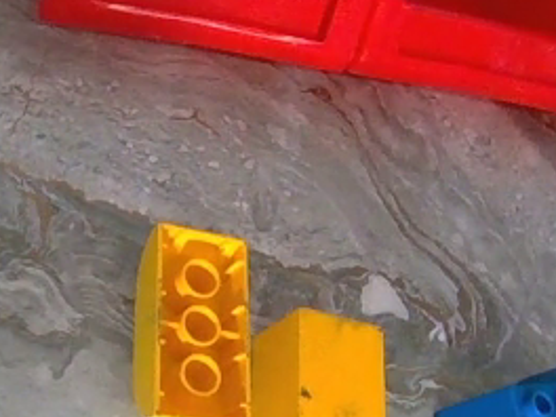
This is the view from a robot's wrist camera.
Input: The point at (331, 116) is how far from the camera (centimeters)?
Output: 35.6 centimeters
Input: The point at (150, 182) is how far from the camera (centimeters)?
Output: 29.6 centimeters
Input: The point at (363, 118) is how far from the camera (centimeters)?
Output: 36.5 centimeters
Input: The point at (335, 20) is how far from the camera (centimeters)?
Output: 31.9 centimeters
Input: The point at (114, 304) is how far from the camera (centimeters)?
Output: 26.6 centimeters
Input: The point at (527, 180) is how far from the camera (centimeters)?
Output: 40.1 centimeters
